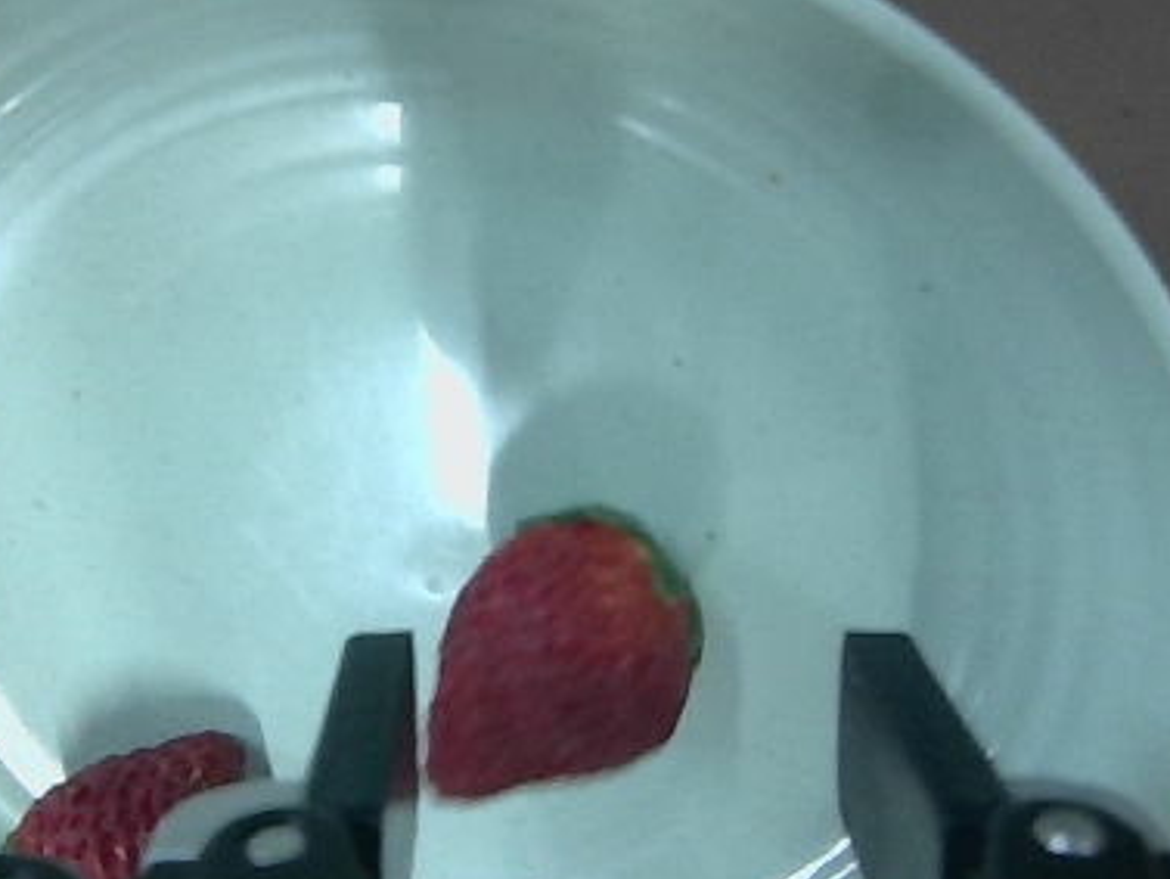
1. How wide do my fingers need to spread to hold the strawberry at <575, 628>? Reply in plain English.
I'd put it at 1.4 inches.
